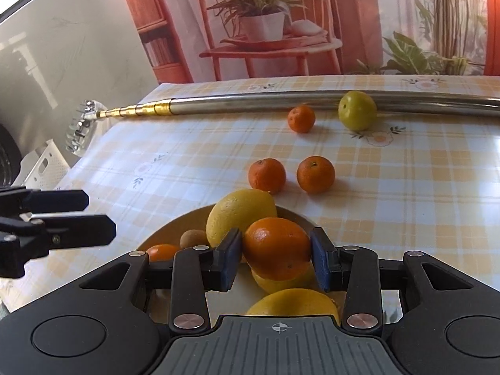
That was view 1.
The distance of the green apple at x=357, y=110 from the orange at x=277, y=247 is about 24.6 cm.
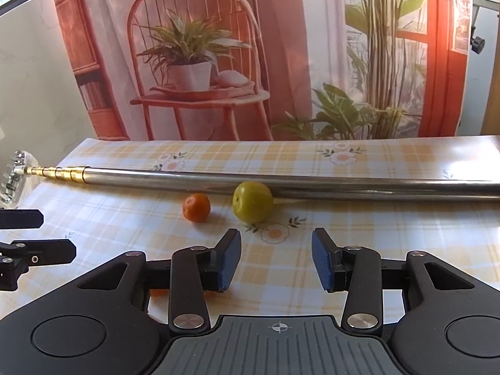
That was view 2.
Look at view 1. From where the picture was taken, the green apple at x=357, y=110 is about 32.8 cm away.
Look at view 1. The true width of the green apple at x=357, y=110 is 5.0 cm.
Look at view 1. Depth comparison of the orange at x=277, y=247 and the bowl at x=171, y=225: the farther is the bowl.
